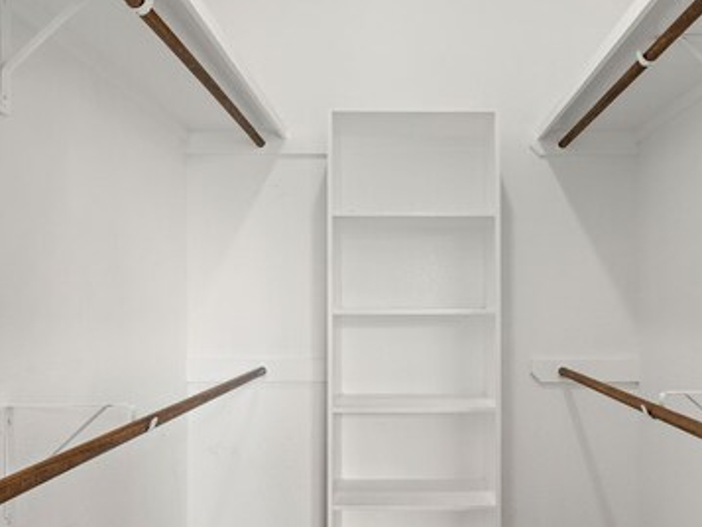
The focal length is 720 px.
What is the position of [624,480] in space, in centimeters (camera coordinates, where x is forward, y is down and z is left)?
(249, 78, -98)

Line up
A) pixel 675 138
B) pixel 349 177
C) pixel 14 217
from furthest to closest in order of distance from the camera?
pixel 349 177 → pixel 675 138 → pixel 14 217

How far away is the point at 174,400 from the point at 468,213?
115cm

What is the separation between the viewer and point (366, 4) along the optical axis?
2679 mm

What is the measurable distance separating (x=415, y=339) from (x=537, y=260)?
0.52m

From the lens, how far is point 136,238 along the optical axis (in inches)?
84.4

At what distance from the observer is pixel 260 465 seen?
8.49 feet

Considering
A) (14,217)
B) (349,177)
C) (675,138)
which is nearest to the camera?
(14,217)

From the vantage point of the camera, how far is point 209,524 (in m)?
2.59

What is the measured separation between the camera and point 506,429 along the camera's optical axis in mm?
2526

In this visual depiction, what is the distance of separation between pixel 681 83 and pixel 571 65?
2.21 feet

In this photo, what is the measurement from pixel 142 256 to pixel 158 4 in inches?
33.9

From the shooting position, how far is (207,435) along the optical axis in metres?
2.60

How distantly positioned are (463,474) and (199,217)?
132 centimetres

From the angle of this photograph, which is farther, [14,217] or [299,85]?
[299,85]

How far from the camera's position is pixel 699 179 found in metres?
2.02

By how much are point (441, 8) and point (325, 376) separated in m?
1.39

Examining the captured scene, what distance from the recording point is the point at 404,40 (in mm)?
2664

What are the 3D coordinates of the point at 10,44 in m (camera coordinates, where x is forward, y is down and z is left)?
(1.51, -0.43, 0.66)

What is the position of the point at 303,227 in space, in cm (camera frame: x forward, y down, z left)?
(263, -13, 16)

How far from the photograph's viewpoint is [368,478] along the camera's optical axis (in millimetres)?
2544

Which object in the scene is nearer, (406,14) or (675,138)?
(675,138)
